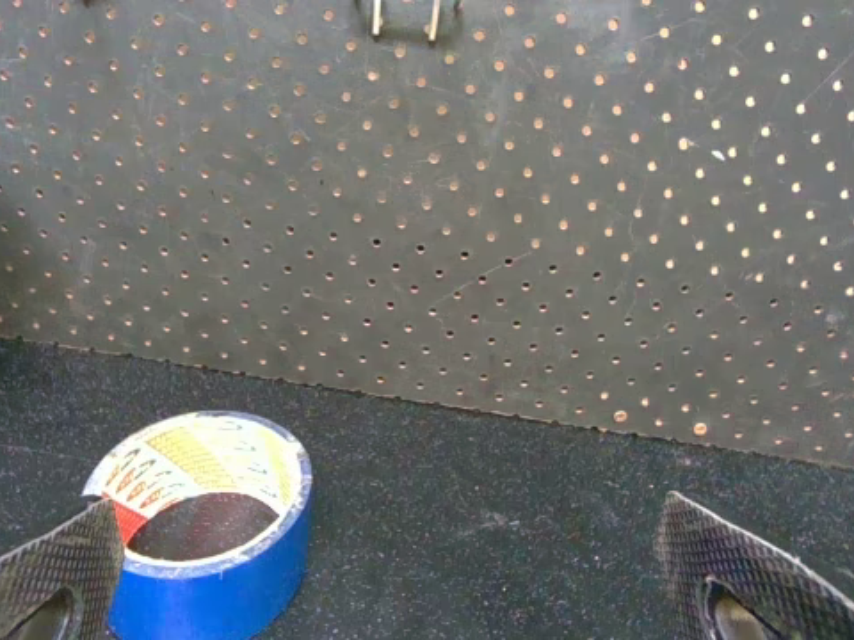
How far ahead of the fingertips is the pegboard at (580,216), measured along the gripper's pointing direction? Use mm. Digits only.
240
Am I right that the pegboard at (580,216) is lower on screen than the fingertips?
Nope
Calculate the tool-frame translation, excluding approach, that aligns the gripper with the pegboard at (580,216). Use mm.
101 right, 25 down
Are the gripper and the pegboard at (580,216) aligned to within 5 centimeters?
Nope
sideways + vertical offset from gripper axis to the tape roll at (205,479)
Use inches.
3.7 left, 5.1 down
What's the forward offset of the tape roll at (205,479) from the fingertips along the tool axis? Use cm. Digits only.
14.2
